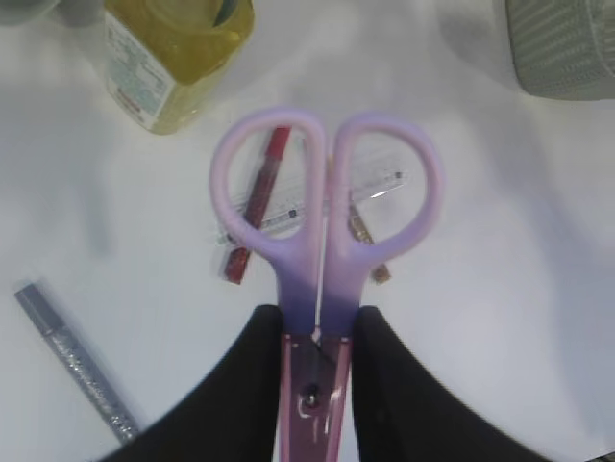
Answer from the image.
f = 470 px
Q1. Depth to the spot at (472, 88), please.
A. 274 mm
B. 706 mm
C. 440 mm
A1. C

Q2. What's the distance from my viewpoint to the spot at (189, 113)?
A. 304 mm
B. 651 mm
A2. A

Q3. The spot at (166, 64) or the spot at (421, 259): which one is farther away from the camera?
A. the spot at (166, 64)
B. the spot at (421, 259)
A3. B

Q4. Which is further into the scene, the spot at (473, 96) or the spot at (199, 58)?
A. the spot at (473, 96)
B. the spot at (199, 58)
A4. A

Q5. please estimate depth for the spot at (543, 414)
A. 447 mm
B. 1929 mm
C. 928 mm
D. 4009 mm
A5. A

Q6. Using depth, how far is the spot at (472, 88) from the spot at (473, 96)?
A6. 8 mm

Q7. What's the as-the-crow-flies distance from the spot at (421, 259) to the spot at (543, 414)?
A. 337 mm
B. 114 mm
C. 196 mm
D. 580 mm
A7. C

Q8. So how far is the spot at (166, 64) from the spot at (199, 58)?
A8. 15 mm

